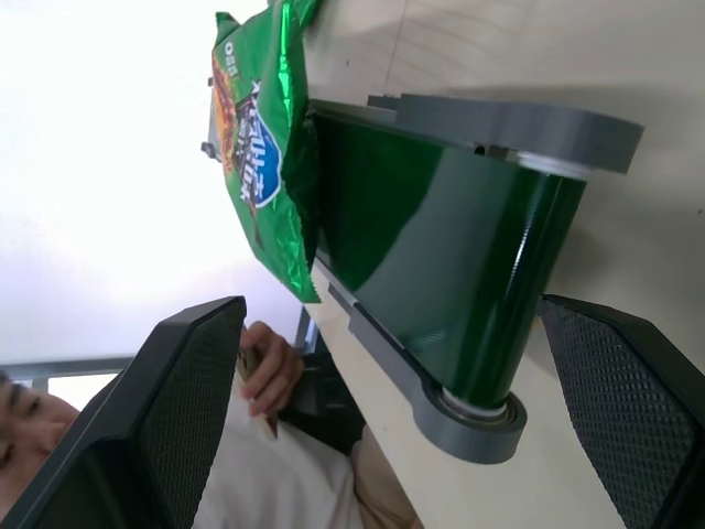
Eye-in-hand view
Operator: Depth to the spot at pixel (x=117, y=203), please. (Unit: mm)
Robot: 874
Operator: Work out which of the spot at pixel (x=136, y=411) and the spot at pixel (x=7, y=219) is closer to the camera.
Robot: spot at pixel (x=136, y=411)
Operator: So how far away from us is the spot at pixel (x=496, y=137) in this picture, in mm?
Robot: 110
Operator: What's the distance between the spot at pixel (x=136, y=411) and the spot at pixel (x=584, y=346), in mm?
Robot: 78
